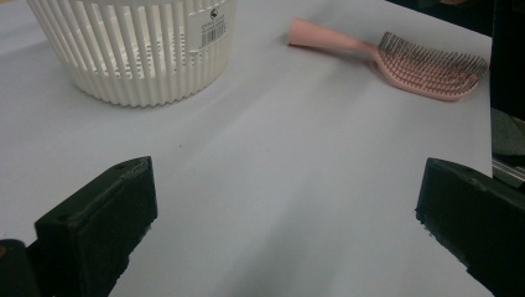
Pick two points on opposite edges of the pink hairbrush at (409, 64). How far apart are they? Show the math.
True size: about 23.1 cm
Opposite edges: (290, 32), (477, 83)
Size in the image = sqrt((477 - 290)^2 + (83 - 32)^2) = 194 px
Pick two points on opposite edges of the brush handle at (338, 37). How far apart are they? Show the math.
True size: about 9.3 cm
Opposite edges: (290, 31), (369, 42)
Size in the image = sqrt((369 - 290)^2 + (42 - 31)^2) = 80 px
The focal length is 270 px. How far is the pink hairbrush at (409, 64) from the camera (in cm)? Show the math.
Depth = focal length * true size / size in the image = 270 * 23.1 / 194 = 32.1 cm
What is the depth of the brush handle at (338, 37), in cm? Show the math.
Depth = focal length * true size / size in the image = 270 * 9.3 / 80 = 31.4 cm
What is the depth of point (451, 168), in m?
0.073
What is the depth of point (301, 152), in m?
0.217
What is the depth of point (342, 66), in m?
0.315
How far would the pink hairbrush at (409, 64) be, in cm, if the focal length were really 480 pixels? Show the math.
Depth = focal length * true size / size in the image = 480 * 23.1 / 194 = 57.2 cm
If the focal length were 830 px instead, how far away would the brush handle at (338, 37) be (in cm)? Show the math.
Depth = focal length * true size / size in the image = 830 * 9.3 / 80 = 96.5 cm
